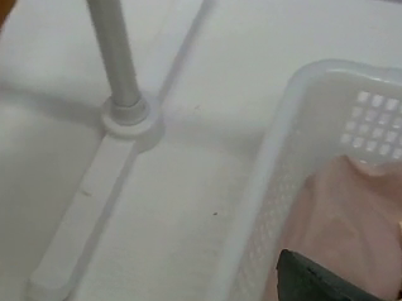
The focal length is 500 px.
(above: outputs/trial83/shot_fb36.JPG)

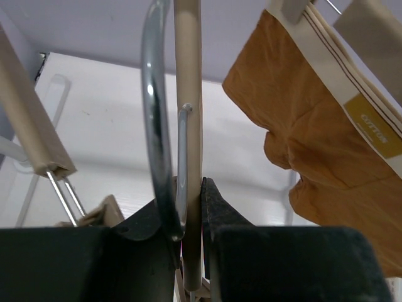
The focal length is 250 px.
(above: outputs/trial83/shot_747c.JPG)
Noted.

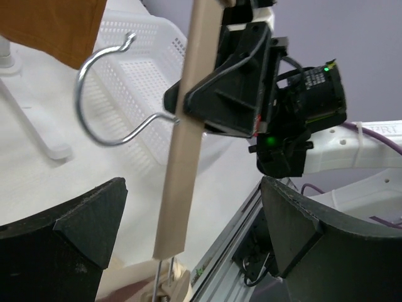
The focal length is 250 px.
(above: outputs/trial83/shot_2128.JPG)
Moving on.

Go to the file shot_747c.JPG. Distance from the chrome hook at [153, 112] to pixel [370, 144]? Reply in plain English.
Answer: About 20.8 centimeters.
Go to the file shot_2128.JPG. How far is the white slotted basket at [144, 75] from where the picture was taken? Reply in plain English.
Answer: It's about 61.4 centimeters away.
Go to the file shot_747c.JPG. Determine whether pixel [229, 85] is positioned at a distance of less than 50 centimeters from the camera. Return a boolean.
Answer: True
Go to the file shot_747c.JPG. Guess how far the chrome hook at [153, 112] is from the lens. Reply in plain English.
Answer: Depth: 6.9 centimeters.
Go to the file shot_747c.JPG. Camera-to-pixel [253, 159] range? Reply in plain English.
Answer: The camera is 52.3 centimeters from pixel [253, 159].
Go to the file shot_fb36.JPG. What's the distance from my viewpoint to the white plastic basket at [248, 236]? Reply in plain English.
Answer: Roughly 30.6 centimeters from the viewpoint.
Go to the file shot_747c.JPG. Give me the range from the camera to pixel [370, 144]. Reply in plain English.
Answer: It's roughly 20.6 centimeters from the lens.
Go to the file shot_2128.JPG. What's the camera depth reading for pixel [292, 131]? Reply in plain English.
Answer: Roughly 30.5 centimeters from the viewpoint.
